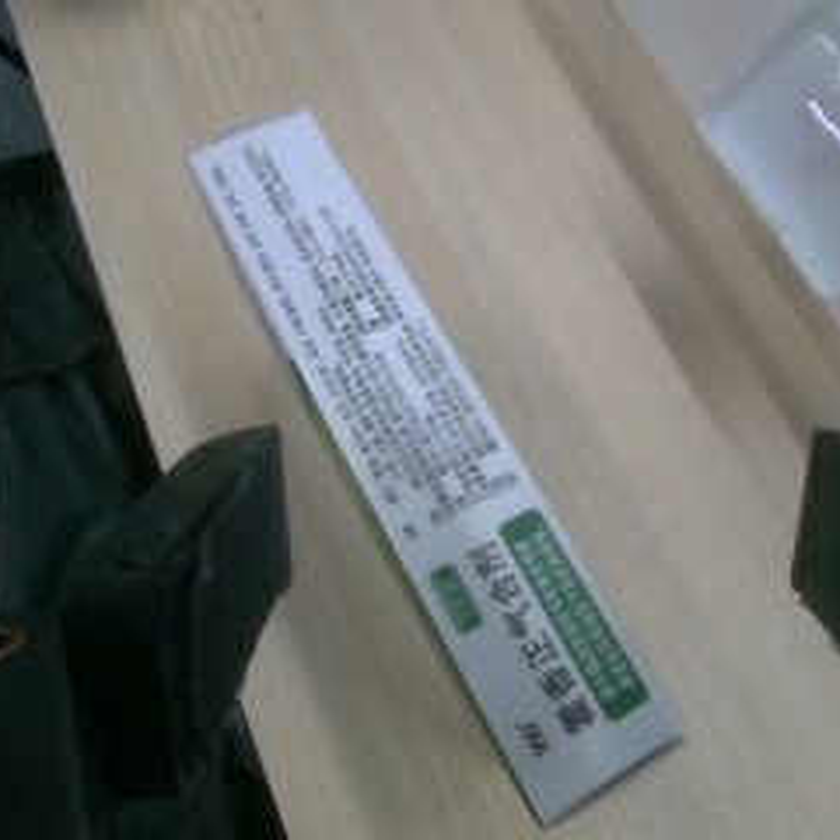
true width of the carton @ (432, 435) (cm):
2.6
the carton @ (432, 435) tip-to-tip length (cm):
13.6
